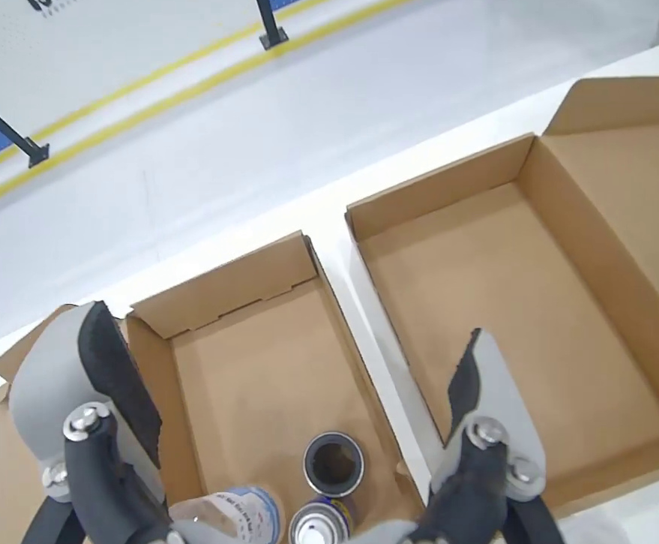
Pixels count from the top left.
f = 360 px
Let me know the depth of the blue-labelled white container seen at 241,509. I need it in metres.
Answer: 0.239 metres
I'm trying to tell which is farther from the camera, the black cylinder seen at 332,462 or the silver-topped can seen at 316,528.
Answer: The black cylinder
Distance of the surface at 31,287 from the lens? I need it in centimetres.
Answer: 153.4 centimetres
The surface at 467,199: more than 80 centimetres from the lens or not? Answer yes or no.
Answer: No
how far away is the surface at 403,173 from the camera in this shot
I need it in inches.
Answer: 18.9 inches
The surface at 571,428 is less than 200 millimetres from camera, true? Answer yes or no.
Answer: No
